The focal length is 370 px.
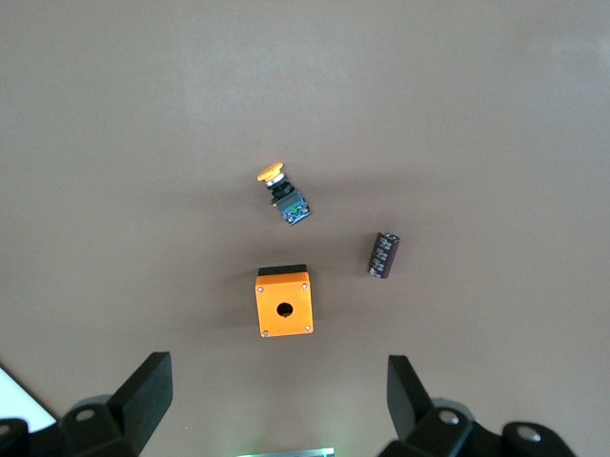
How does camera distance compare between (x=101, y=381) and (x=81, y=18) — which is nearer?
(x=81, y=18)

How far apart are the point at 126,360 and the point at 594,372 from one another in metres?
0.78

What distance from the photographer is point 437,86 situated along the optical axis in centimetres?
48.5

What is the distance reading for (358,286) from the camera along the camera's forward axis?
21.98 inches

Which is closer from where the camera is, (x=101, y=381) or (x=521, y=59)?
(x=521, y=59)

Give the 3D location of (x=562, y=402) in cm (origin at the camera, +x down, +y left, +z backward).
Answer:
(30.5, -45.2, -64.7)

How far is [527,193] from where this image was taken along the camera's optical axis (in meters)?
0.53

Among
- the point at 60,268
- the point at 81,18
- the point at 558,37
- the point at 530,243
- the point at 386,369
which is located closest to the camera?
the point at 81,18

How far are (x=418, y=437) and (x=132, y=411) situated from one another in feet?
0.29

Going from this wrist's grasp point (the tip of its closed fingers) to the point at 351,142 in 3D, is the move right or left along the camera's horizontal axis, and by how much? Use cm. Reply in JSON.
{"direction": "right", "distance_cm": 7.0}

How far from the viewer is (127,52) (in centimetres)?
45.0

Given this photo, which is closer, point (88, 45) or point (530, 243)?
point (88, 45)

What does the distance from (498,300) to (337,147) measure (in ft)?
1.16

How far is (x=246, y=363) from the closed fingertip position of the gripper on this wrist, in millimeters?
454

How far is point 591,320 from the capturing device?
1.977ft

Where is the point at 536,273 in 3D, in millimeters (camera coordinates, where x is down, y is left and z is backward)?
(68, -357, -572)

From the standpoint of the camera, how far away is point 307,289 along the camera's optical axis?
0.49 m

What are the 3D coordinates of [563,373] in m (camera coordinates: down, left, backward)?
(0.248, -0.442, -0.629)

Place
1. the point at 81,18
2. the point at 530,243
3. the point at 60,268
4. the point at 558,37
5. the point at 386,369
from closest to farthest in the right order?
the point at 81,18 → the point at 558,37 → the point at 60,268 → the point at 530,243 → the point at 386,369

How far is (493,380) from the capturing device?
624 millimetres

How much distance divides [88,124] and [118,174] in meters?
0.07

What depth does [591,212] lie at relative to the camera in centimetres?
54.9

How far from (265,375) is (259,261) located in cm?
19.7

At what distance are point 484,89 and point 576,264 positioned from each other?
0.31 m

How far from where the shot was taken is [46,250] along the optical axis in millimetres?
513

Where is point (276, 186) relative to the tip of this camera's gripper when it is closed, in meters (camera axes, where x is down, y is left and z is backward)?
(-0.117, 0.029, -0.316)

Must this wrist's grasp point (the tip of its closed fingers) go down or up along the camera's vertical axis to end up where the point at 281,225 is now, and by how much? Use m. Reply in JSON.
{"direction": "up", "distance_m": 0.067}
